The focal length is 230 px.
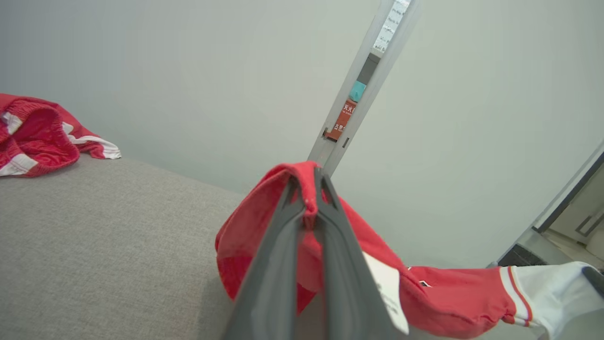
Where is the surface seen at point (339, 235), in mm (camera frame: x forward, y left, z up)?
(70, -11, -22)

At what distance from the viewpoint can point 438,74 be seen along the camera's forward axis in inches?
25.63

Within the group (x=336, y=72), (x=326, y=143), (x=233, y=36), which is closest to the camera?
(x=233, y=36)

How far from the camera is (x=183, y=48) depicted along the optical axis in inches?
22.69

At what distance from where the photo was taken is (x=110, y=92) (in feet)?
1.973

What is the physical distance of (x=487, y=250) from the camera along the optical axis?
0.986m

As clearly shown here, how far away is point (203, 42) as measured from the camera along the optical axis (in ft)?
1.885

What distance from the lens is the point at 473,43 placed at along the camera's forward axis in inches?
24.61

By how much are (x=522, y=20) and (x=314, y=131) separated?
66.9cm

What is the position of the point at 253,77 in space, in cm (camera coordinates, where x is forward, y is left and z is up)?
(61.9, 12.9, 23.1)

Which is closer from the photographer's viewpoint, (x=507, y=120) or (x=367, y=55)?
(x=367, y=55)

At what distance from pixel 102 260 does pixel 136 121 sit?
0.533 m

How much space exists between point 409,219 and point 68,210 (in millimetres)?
922

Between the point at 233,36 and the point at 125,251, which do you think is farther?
the point at 233,36

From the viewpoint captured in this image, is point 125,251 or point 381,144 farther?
point 381,144

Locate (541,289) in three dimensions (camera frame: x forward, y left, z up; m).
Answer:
(0.218, -0.245, -0.129)

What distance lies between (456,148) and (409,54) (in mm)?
359

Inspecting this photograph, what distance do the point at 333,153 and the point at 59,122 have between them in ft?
2.005

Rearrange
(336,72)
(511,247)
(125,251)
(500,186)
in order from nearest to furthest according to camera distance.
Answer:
(125,251), (336,72), (500,186), (511,247)

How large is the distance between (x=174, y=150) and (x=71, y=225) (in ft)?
1.524

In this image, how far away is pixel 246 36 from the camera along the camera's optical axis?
577 millimetres

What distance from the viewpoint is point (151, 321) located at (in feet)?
0.659

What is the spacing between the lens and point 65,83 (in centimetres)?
58.0
